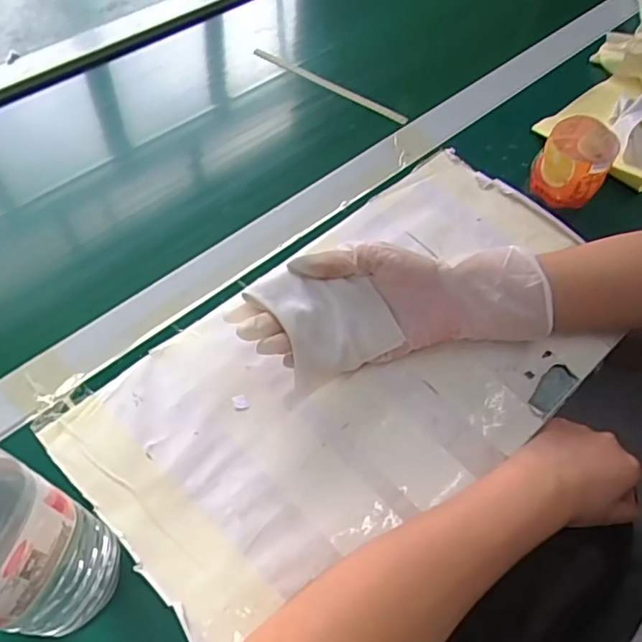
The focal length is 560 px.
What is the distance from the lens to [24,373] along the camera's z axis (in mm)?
416

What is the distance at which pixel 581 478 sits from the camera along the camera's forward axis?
15.03 inches

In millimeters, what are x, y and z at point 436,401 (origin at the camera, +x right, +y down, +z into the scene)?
(87, 60, 423)

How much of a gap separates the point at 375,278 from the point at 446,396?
105mm

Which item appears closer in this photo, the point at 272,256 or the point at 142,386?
the point at 142,386

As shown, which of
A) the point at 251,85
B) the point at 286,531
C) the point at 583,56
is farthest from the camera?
the point at 251,85

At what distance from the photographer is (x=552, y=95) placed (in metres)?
0.63

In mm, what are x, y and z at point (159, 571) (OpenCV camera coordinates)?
(-100, 155, 349)

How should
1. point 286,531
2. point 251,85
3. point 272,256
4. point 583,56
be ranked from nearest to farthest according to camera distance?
1. point 286,531
2. point 272,256
3. point 583,56
4. point 251,85

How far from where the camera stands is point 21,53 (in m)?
0.60

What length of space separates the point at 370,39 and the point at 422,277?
42.0 centimetres

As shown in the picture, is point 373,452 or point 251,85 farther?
point 251,85

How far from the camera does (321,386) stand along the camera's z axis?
0.42m

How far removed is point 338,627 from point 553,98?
22.99 inches

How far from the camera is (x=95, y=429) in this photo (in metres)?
0.40

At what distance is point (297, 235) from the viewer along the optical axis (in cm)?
49.6

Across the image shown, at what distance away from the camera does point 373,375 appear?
42.8cm

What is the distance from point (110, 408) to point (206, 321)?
3.76 inches

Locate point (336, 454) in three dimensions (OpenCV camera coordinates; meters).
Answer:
(0.011, 0.093, 0.396)

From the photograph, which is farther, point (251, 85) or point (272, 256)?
point (251, 85)

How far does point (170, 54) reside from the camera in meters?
0.69

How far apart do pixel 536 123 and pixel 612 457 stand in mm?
346

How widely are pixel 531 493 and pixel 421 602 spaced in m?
0.10
